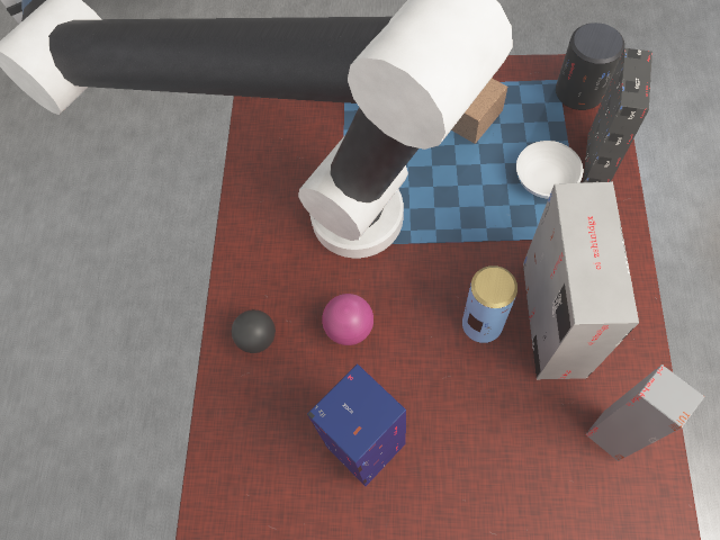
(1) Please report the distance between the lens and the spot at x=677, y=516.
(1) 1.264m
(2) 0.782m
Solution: (2)
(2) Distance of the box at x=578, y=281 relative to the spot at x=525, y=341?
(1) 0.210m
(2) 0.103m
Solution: (1)
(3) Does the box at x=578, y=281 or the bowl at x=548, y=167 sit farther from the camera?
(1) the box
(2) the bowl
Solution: (2)
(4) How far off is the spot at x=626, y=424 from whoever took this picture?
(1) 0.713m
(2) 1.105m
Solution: (1)
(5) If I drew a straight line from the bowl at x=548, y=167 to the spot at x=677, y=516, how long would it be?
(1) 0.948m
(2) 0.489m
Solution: (2)
